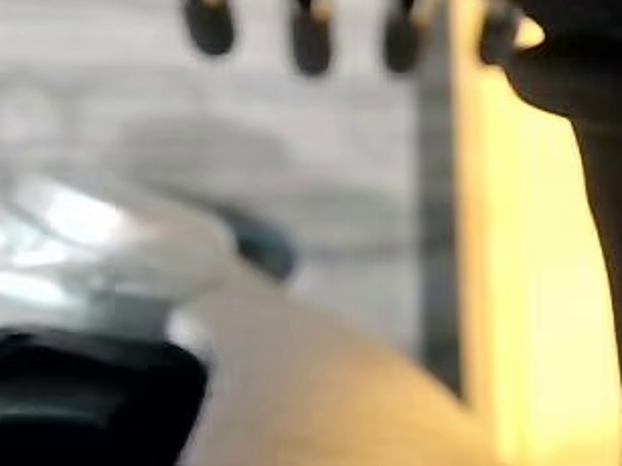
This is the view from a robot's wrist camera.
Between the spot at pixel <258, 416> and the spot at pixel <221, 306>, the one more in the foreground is the spot at pixel <258, 416>.
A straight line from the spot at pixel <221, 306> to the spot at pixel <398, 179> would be 55.1 centimetres long.
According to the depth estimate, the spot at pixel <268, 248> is 59.3 centimetres from the camera.
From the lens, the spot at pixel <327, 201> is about 61.5 centimetres away.
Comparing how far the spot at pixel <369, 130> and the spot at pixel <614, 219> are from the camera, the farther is the spot at pixel <369, 130>.
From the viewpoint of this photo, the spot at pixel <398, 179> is 64.4 centimetres away.
